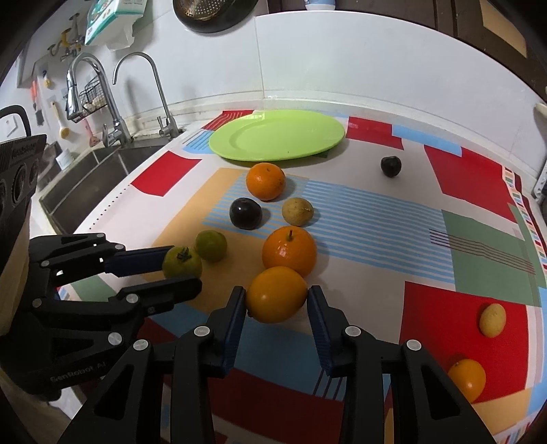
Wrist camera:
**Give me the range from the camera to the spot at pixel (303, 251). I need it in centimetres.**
Depth: 14.1cm.

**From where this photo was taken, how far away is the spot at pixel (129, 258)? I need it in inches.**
I'd estimate 4.8in.

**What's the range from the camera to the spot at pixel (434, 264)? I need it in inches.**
Looks like 6.0in.

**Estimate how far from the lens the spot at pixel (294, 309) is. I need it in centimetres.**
The depth is 10.9cm.

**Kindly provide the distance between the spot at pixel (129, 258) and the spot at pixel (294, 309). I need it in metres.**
Estimated: 0.116m.

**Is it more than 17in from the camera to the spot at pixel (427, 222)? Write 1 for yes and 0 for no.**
0

